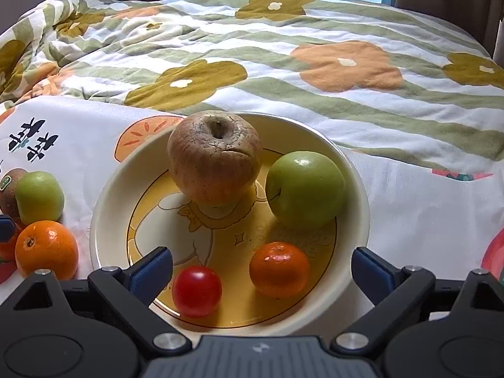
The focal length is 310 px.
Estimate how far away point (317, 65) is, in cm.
72.3
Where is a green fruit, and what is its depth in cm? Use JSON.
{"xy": [305, 189], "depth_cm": 19.7}
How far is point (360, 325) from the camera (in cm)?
6.3
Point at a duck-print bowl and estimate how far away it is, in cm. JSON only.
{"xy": [140, 213], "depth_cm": 24.6}
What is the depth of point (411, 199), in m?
0.24
